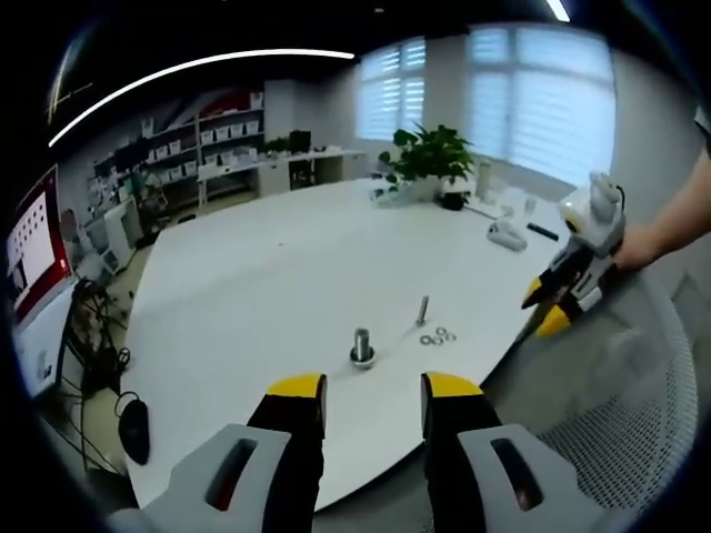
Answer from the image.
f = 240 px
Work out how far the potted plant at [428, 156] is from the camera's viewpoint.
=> About 0.85 m
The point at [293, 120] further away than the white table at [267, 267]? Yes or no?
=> Yes
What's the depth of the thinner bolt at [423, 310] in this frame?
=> About 0.38 m
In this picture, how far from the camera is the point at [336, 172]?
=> About 3.37 m
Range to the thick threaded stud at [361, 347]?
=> About 0.30 m
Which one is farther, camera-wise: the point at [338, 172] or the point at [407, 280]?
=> The point at [338, 172]
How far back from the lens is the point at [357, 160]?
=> About 3.28 m
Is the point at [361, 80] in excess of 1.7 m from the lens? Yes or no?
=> Yes
